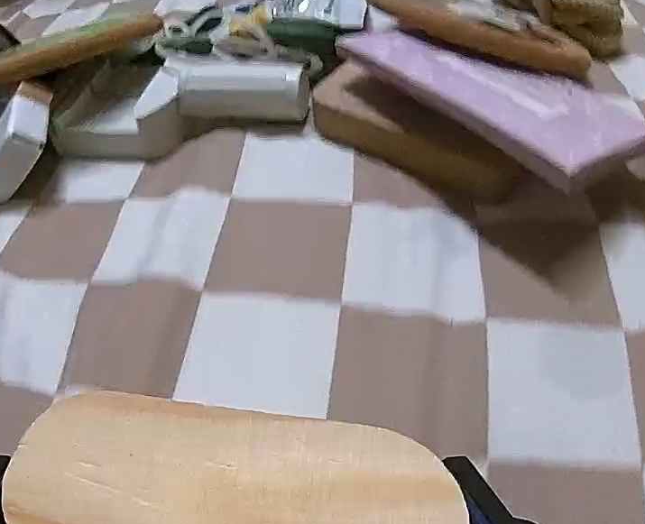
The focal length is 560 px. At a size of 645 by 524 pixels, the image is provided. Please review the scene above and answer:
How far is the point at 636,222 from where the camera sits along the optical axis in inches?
6.29

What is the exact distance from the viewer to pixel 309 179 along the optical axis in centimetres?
18.4

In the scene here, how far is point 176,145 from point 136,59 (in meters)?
0.052

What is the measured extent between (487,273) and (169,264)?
9.3 cm

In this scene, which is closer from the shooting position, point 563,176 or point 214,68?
point 563,176

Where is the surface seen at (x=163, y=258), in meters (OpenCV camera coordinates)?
(-0.048, -0.001, 0.166)

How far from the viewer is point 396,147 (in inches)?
7.07

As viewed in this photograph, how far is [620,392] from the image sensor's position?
0.126 metres

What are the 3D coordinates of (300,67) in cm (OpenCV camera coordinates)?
(-0.6, -7.0, 19.2)

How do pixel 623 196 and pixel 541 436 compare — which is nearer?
pixel 541 436

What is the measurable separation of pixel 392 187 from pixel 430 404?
76mm

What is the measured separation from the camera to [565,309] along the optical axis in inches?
5.61

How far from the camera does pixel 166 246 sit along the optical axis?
0.169 metres

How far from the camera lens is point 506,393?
129mm

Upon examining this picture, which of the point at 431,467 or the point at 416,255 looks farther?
the point at 416,255

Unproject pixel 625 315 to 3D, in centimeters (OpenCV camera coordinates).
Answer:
(8.6, 1.3, 14.0)

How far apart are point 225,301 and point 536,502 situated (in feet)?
0.318

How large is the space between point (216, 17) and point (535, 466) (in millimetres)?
213

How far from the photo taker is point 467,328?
14.2cm

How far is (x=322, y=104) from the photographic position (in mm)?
187

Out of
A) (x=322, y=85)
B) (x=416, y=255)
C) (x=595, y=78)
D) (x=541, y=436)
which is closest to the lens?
(x=541, y=436)

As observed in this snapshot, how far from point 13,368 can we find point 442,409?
119mm

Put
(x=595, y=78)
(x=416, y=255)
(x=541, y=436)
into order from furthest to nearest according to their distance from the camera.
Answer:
(x=595, y=78) → (x=416, y=255) → (x=541, y=436)
